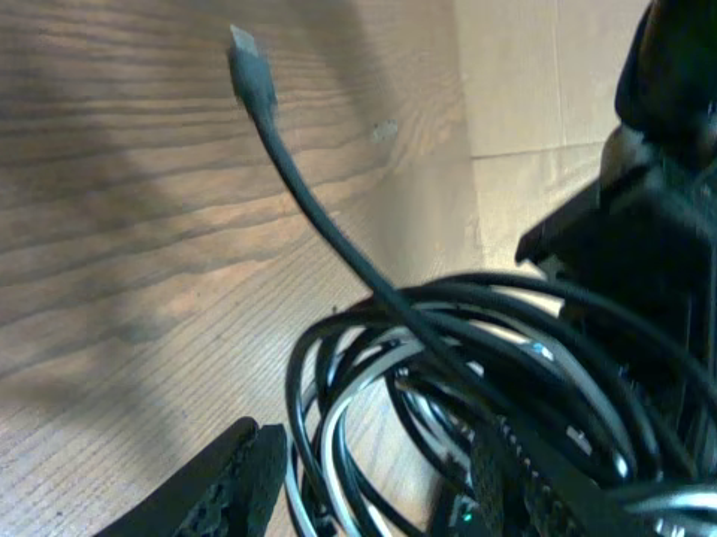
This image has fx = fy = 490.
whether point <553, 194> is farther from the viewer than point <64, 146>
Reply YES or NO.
YES
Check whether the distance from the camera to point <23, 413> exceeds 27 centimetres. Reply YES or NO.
NO
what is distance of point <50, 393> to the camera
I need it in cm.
around 15.6 centimetres
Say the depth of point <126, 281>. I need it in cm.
around 18.6 centimetres
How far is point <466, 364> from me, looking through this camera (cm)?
around 12.6 centimetres
